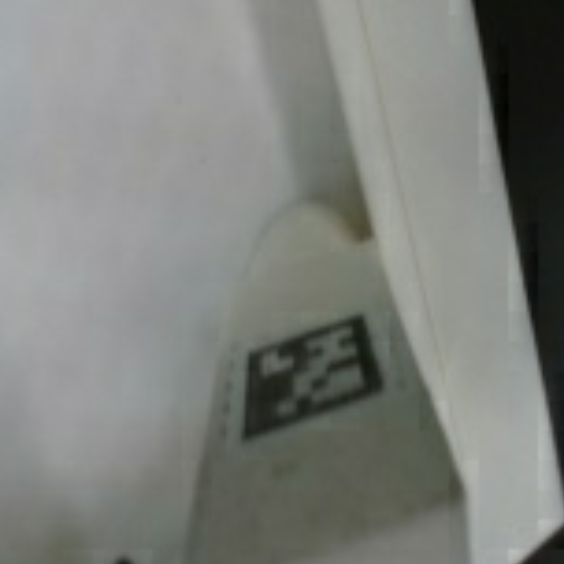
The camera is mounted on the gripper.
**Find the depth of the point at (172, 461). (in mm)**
Estimated at 154 mm.

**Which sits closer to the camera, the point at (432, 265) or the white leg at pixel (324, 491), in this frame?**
The white leg at pixel (324, 491) is closer.

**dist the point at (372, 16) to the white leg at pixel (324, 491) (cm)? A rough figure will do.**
Roughly 6 cm in a straight line.

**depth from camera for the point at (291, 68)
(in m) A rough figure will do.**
Estimated at 0.14 m.

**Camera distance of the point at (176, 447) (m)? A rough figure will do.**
It's 0.15 m away.

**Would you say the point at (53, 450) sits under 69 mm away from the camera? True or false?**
false

